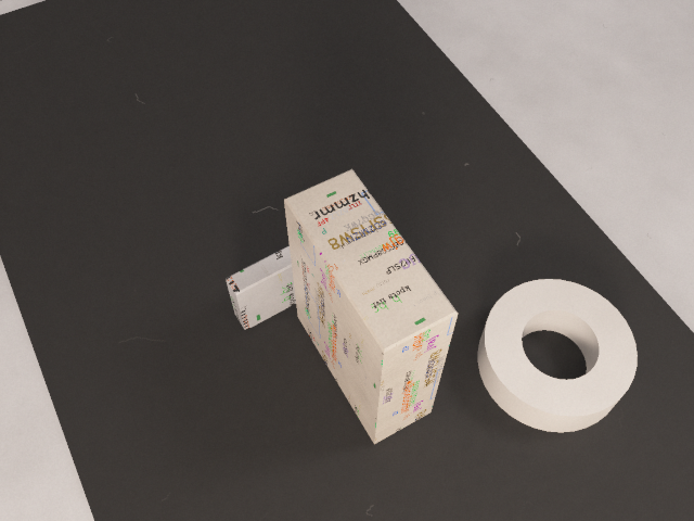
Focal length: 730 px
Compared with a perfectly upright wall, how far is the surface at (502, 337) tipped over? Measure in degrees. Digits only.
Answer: 90
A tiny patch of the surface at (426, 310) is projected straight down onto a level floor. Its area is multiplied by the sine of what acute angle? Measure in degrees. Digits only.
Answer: 90
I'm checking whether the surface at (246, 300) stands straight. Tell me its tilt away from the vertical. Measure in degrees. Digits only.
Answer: 0
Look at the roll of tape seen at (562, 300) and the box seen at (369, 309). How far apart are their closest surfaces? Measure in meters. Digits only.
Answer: 0.027
